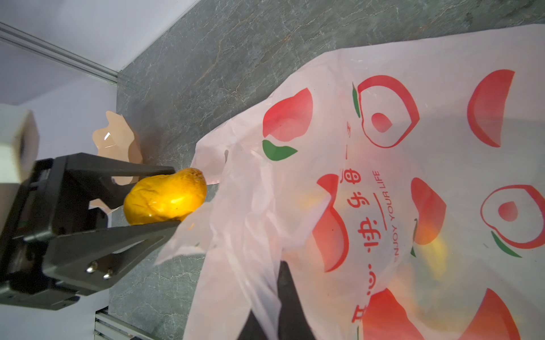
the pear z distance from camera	16 cm
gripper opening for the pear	4 cm
